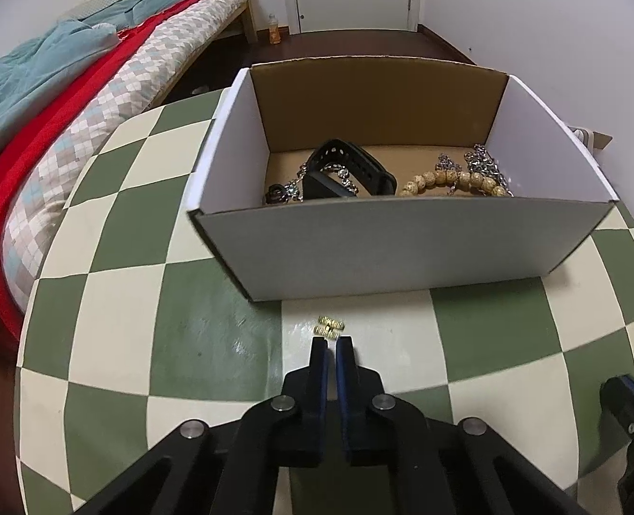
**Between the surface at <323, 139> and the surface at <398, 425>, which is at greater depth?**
The surface at <323, 139>

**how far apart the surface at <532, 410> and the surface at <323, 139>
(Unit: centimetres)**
21.5 centimeters

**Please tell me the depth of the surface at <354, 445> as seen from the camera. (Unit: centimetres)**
6.0 centimeters

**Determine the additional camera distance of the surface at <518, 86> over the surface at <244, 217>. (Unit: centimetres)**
4.4 centimeters

